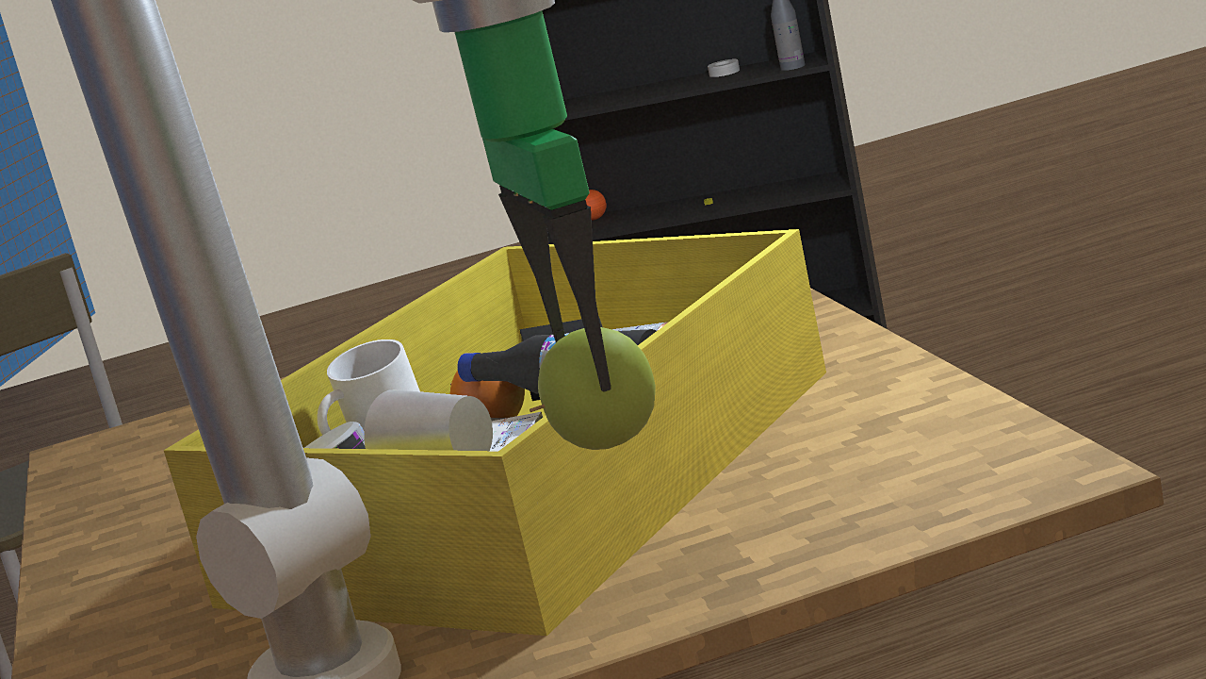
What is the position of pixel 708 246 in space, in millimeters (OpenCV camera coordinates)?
(119, -105, 2036)

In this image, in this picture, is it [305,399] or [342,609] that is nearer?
[342,609]

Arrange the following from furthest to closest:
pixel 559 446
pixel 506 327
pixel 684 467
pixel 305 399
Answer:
1. pixel 506 327
2. pixel 305 399
3. pixel 684 467
4. pixel 559 446

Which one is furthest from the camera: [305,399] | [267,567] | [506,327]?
[506,327]

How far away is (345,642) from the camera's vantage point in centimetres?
151.3

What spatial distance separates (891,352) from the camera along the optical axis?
2.05 metres

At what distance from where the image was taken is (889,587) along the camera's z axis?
1545 millimetres

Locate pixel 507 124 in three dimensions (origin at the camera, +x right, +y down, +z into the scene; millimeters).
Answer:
(-60, -136, 1136)

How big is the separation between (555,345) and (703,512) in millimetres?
566

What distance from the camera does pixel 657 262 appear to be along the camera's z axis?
6.822 feet

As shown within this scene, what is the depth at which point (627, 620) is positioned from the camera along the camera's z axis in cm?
155.4

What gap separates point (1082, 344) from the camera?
4.38 m

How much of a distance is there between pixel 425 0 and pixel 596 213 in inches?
96.17

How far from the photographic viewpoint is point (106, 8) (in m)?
1.36

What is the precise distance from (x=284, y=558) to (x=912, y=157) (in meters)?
5.34

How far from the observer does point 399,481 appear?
1581 millimetres

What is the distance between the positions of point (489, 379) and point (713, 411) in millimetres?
238

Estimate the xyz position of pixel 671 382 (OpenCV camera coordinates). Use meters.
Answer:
(0.066, 0.041, 1.744)

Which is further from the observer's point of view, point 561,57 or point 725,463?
point 561,57

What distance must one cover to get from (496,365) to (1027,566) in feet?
5.91

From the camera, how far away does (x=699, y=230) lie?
3.60 meters

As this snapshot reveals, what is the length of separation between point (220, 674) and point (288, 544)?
0.24m

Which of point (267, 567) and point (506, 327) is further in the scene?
point (506, 327)
